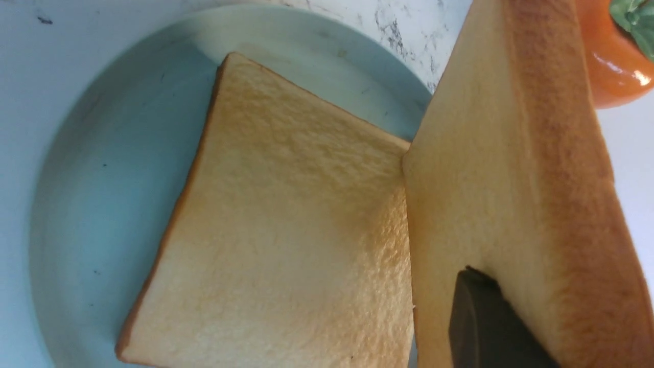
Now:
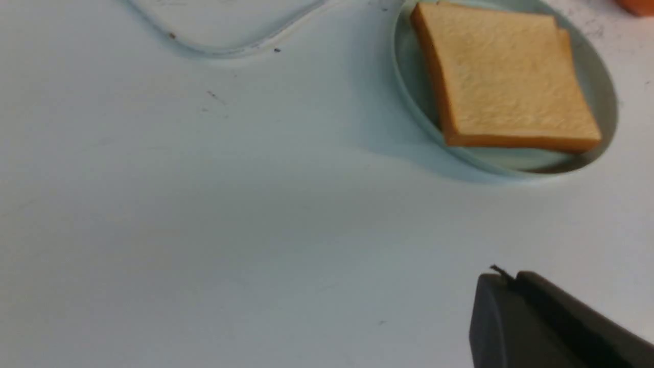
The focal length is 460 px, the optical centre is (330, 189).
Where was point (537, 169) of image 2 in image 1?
out of view
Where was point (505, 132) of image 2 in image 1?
out of view
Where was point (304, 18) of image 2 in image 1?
out of view
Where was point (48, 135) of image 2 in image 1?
out of view
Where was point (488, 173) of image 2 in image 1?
out of view
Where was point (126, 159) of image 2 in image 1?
out of view
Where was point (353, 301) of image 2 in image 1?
out of view
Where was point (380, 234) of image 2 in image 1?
out of view
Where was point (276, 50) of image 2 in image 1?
out of view
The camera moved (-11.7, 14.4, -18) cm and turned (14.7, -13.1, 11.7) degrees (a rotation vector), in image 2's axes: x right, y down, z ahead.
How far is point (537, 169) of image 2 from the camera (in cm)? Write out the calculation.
Same point in image 1: out of view, so can't triangulate
Depth by eye ≈ 32.4 cm
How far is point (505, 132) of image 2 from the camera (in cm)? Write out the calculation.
Same point in image 1: out of view, so can't triangulate
Depth by eye ≈ 29.8 cm
